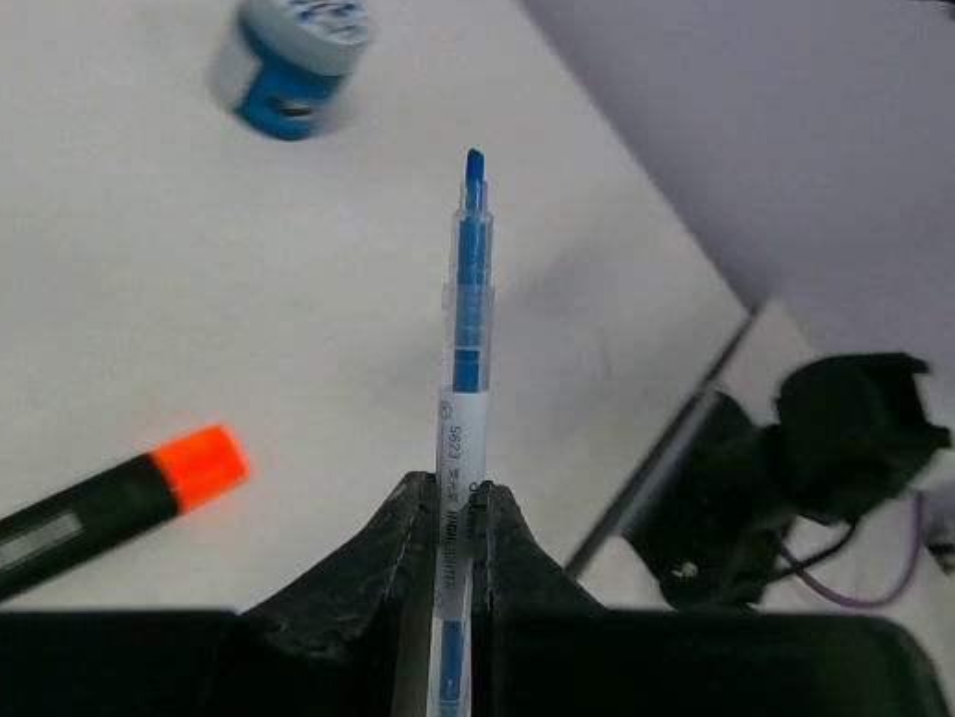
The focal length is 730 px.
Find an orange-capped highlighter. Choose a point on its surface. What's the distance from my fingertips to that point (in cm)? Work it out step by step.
Where the fingertips would meet: at (456, 498), depth: about 14.9 cm
Orange-capped highlighter: at (48, 538), depth: about 24.2 cm
Forward = object depth - fingertip depth = 24.2 - 14.9 = 9.3 cm
Right of the fingertips: about -14.1 cm
Down from the fingertips: about 2.4 cm
Straight-line distance = sqrt(forward^2 + right^2 + down^2) = sqrt(9.3^2 + (-14.1)^2 + 2.4^2) = 17.1 cm
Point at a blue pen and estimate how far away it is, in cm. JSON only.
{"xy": [468, 291], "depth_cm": 14.0}
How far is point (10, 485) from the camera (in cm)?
25.3
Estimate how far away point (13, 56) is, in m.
0.324
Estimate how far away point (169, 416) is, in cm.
29.9
